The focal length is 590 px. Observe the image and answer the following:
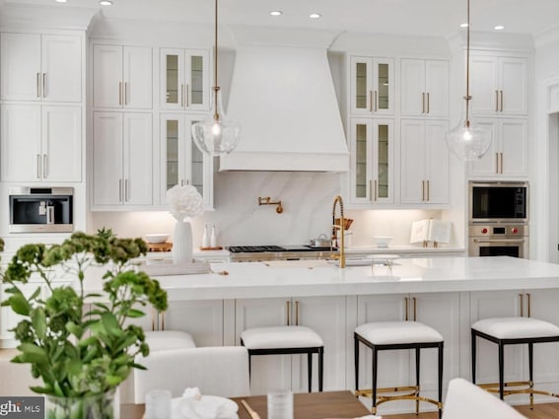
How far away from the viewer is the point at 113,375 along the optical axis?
1.16 m

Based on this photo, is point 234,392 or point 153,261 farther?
point 153,261

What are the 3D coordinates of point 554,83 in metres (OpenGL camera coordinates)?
(2.57, 1.18, -5.47)

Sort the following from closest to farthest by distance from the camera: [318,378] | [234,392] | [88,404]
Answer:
[88,404] → [234,392] → [318,378]

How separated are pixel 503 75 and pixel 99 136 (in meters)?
3.89

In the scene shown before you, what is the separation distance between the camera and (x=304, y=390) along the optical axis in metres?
3.34

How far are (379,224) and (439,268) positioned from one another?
8.00 feet

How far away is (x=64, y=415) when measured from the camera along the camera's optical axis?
1.15m

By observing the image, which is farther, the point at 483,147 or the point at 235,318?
the point at 483,147

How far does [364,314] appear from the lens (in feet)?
11.2

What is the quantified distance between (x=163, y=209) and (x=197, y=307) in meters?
2.33

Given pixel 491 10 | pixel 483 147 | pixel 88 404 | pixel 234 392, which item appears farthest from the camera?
pixel 491 10

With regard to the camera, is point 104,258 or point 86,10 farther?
point 86,10

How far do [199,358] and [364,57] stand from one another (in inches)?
174

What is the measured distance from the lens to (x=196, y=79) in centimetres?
551

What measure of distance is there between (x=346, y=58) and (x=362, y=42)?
213 mm

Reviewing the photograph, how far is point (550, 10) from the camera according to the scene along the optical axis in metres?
4.92

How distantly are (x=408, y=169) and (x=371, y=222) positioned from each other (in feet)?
2.27

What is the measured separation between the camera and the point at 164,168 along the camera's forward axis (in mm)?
5453

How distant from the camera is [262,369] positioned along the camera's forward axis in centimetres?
326

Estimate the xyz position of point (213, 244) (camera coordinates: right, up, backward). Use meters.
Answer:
(-0.63, -0.34, -5.66)

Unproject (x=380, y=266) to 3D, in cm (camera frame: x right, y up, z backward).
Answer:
(65, -37, -383)

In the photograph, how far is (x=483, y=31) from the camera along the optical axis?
561cm
